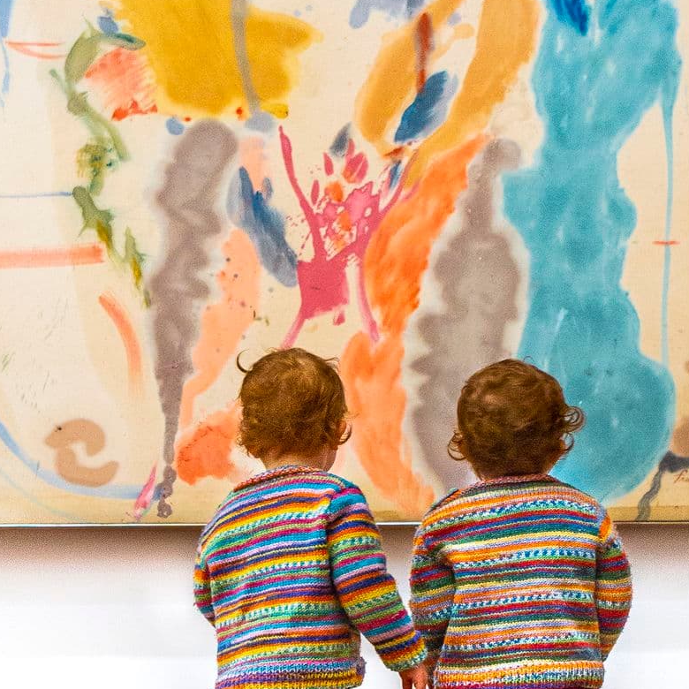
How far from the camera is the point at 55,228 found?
2.90 m

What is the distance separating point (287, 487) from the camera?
91.3 inches

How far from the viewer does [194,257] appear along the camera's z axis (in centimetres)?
288

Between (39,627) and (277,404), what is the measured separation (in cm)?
89

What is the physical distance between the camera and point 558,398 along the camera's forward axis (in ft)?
7.77

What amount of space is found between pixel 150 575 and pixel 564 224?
41.0 inches

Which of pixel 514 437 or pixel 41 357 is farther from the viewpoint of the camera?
pixel 41 357

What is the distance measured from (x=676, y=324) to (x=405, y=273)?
522 millimetres

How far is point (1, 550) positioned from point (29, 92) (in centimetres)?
89

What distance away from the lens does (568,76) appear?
2.86 m

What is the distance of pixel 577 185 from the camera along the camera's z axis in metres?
2.86

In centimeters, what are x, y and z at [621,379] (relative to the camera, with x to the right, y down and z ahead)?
(52, 7, 284)

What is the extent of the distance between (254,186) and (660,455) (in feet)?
3.02

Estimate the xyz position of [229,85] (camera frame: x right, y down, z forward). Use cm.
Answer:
(-22, -50, 288)

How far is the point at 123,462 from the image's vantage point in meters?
2.88

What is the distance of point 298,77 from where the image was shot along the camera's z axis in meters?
2.88

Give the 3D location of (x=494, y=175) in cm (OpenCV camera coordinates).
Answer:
(28, -32, 286)

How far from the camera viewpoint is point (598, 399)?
284 centimetres

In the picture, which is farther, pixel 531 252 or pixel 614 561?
pixel 531 252

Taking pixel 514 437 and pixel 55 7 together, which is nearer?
pixel 514 437

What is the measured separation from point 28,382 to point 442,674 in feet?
3.36
